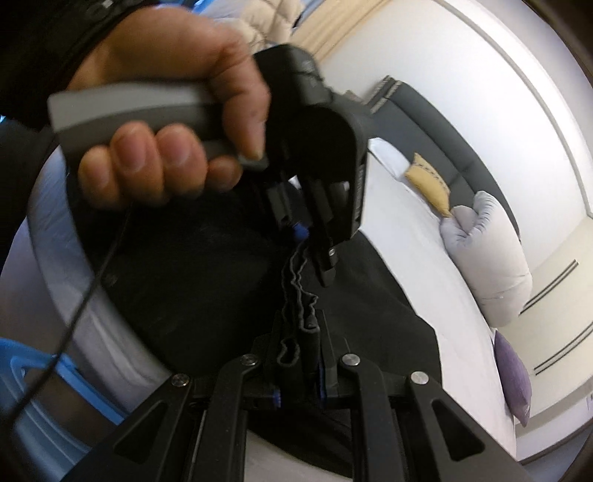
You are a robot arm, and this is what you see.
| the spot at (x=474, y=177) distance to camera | 1.68 meters |
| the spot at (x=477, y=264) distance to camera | 0.88 meters |
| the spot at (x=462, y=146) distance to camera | 1.61 meters |
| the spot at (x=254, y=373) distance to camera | 0.07 meters |
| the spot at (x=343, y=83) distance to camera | 1.90 meters |
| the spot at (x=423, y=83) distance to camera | 1.53 meters |
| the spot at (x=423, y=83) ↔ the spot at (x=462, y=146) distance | 0.74 meters |
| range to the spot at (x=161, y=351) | 0.11 meters |
